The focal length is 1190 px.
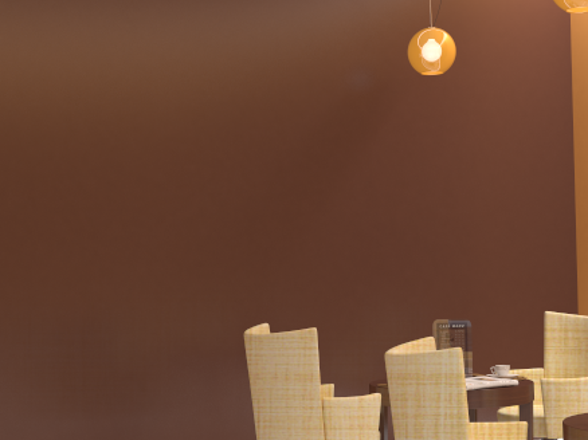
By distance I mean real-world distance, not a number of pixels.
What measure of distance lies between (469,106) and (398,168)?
0.68 m

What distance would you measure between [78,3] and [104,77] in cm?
45

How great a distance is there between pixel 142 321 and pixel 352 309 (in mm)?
1420

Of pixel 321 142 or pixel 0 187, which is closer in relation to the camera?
pixel 0 187

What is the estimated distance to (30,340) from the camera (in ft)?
22.2

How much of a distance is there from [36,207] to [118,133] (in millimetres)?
685

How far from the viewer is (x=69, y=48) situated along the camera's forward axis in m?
6.98

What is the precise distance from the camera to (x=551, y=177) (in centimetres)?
824

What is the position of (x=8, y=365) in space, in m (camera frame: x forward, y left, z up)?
(6.68, 1.60, -0.82)

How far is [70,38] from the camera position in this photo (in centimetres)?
699

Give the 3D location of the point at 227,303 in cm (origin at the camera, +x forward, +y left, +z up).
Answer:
(740, 41, -52)

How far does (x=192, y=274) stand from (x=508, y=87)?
102 inches

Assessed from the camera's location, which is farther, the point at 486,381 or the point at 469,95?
the point at 469,95

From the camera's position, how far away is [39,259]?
682cm

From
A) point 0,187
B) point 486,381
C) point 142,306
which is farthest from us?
point 142,306

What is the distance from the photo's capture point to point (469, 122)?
808cm

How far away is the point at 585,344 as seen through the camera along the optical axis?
6997 mm

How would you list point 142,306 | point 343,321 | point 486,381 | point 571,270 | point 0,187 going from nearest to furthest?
1. point 486,381
2. point 0,187
3. point 142,306
4. point 343,321
5. point 571,270

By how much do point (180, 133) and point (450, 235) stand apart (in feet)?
6.50

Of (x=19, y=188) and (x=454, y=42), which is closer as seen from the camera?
(x=19, y=188)

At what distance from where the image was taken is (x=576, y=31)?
8267mm

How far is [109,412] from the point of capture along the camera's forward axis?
23.0 ft

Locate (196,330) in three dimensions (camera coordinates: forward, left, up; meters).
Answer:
(7.30, 0.60, -0.68)
